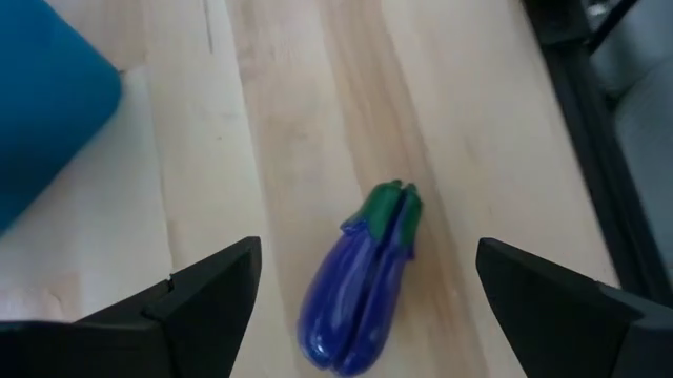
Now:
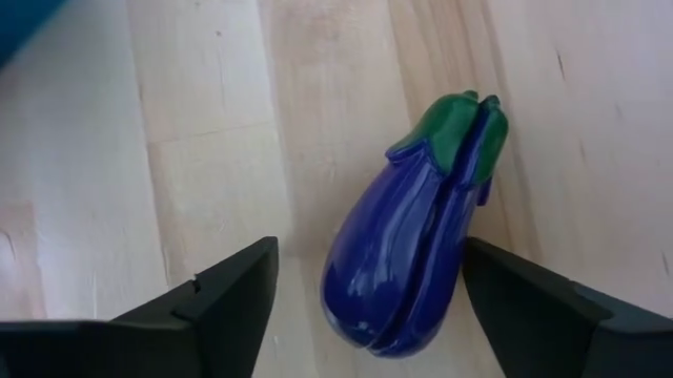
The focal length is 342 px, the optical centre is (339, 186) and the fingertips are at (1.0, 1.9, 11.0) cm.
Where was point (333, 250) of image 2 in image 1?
[306, 297]
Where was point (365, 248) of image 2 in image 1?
[327, 294]
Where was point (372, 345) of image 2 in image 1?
[333, 367]
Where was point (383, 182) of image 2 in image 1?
[339, 247]
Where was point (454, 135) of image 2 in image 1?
[384, 214]
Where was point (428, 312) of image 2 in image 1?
[372, 340]
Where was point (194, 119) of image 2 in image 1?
[202, 201]
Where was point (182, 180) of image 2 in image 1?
[193, 247]
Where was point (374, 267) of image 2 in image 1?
[333, 308]
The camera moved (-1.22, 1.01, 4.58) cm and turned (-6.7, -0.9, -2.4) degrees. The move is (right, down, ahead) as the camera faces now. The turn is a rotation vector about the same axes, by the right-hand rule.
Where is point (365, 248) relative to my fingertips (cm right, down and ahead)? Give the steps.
Match in image 1: (327, 294)
Lens distortion: small
Without the rotation = (327, 294) rotated by (6.7, 0.9, 2.4) degrees = (329, 251)
Shift in x = 329 - 365 = -36 px
Pixels from centre = 329 - 339 = -10 px
Depth = (focal length × move right - pixels from centre × move ahead) / shift = (342 × (-1.22) - (-10) × 4.58) / (-36) = (-417.24 - (-45.8)) / (-36) = -371.44 / (-36) = 10.3 cm
Right of the camera = (x - centre x) × depth / focal length = (365 - 339) × 10.3 / 342 = 0.8 cm
Down from the camera = (y - centre y) × depth / focal length = (248 - 186) × 10.3 / 342 = 1.9 cm
From the fingertips = (right, down, depth) - fingertips = (0.8, 1.9, 10.3) - (1.0, 1.9, 11.0) = (-0.2, 0.0, -0.7) cm
Between the fingers? yes
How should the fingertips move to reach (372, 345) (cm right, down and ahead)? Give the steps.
Match in image 1: (333, 367)
Lens distortion: small
Without the rotation = (333, 367) rotated by (6.7, 0.9, 2.4) degrees = (332, 318)
Shift in x = 332 - 372 = -40 px
Pixels from centre = 332 - 339 = -7 px
Depth = (focal length × move right - pixels from centre × move ahead) / shift = (342 × (-1.22) - (-7) × 4.58) / (-40) = (-417.24 - (-32.06)) / (-40) = -385.18 / (-40) = 9.6 cm
Right of the camera = (x - centre x) × depth / focal length = (372 - 339) × 9.6 / 342 = 0.9 cm
Down from the camera = (y - centre y) × depth / focal length = (345 - 186) × 9.6 / 342 = 4.5 cm
From the fingertips = (right, down, depth) - fingertips = (0.9, 4.5, 9.6) - (1.0, 1.9, 11.0) = (-0.1, 2.6, -1.4) cm
Between the fingers? no
